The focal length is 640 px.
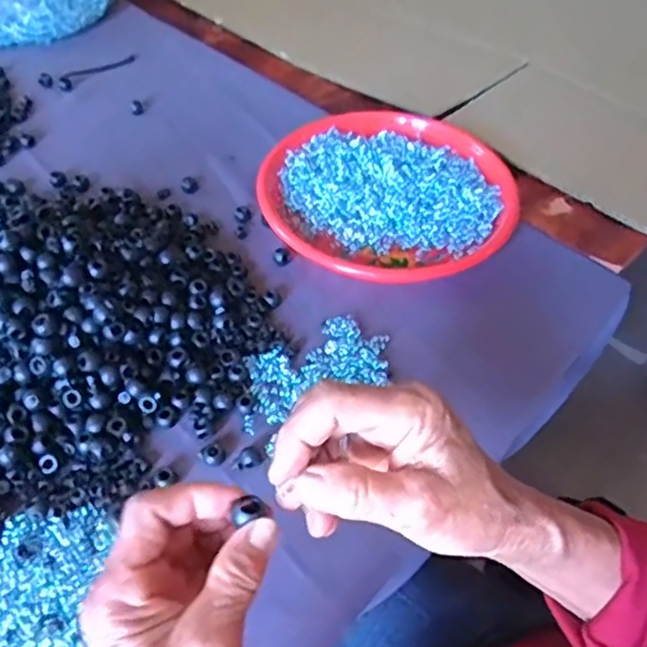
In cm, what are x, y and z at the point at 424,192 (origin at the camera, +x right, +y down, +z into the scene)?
(9.7, -12.5, 61.4)

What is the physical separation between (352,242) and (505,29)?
0.783 meters

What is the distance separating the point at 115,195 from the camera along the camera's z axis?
0.606 metres

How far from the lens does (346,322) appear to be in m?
0.521

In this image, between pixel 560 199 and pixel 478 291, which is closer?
pixel 478 291

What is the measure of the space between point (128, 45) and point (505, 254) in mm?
559

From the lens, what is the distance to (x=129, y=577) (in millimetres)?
254

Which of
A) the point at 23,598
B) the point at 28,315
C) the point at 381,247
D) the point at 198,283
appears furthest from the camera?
the point at 381,247

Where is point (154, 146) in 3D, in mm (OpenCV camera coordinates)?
(-180, -188, 685)

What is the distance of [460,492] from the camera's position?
0.270m

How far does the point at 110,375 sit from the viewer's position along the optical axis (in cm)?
44.9

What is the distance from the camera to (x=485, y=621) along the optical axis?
0.456m

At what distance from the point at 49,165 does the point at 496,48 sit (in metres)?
0.850

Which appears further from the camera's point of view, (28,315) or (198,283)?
(198,283)

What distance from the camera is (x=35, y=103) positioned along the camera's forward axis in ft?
2.371

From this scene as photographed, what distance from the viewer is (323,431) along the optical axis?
27.3 cm

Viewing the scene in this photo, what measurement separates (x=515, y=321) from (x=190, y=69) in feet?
1.645

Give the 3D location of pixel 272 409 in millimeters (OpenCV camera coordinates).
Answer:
(-37, 63, 470)

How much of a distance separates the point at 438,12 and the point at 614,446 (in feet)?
3.104

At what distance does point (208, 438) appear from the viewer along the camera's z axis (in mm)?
451

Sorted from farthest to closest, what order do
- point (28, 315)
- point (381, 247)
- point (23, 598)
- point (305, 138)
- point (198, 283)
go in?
point (305, 138), point (381, 247), point (198, 283), point (28, 315), point (23, 598)

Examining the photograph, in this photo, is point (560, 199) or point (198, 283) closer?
point (198, 283)

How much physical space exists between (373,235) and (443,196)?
0.278ft
